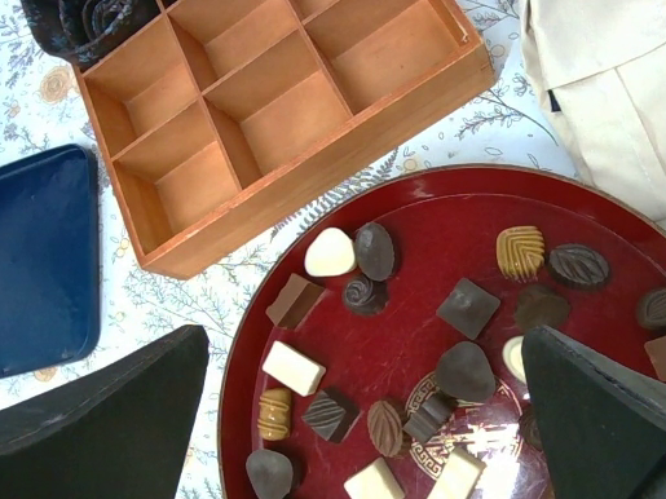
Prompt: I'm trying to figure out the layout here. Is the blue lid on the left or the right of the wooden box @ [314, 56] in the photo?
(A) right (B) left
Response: B

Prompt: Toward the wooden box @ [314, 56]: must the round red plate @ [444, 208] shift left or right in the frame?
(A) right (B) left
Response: B

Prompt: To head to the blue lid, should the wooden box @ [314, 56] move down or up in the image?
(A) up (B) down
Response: B

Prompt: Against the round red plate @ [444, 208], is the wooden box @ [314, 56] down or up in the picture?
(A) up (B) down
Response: A

